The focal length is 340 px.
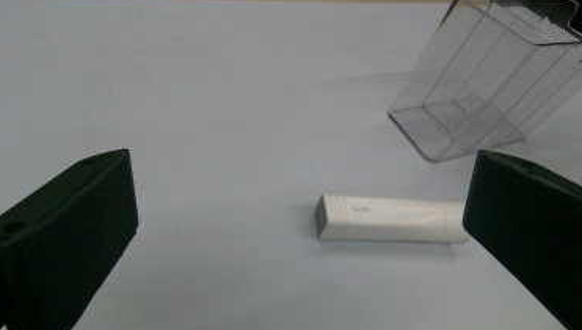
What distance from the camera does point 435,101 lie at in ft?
0.829

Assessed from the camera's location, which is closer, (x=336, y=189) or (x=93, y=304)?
(x=93, y=304)

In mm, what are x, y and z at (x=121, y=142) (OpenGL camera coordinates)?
(-105, 14, -205)

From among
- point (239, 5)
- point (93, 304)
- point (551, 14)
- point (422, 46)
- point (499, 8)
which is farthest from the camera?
point (422, 46)

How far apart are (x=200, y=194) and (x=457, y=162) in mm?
197

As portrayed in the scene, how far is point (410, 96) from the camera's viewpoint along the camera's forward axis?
0.879ft

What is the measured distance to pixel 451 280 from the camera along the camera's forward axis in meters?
0.199

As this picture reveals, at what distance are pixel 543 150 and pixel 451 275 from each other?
0.623ft

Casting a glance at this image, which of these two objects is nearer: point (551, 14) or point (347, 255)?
point (347, 255)

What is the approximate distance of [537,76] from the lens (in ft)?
0.709

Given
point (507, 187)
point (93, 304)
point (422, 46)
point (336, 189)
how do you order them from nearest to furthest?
point (507, 187)
point (93, 304)
point (336, 189)
point (422, 46)

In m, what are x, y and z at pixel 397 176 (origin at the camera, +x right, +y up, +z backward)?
(0.075, -0.008, -0.244)

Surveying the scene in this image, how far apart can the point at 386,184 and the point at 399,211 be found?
0.044m

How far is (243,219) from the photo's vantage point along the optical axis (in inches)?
7.54

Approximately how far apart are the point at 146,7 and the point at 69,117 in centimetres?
15.6

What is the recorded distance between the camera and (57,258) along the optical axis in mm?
60

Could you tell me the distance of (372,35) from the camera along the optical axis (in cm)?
37.6

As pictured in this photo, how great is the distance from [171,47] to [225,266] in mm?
195

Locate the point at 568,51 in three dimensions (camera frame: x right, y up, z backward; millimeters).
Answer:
(165, 68, -206)

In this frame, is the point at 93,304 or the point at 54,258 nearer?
the point at 54,258

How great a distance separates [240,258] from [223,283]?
0.016 m

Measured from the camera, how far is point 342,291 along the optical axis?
0.586 ft

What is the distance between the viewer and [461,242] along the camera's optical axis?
212 millimetres
